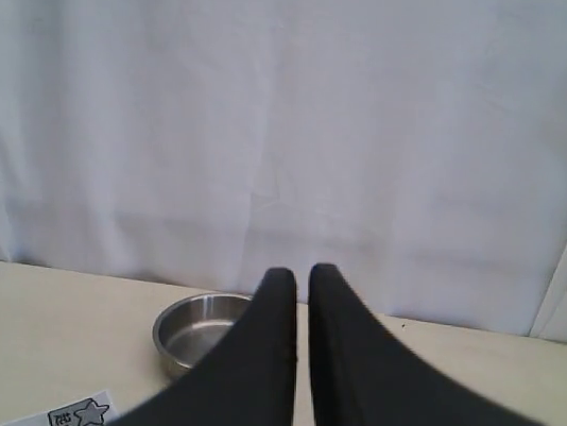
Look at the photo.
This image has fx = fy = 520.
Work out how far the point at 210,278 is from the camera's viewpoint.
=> Around 888 millimeters.
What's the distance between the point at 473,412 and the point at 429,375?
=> Around 12 millimeters.
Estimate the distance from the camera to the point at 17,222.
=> Around 896 millimeters.
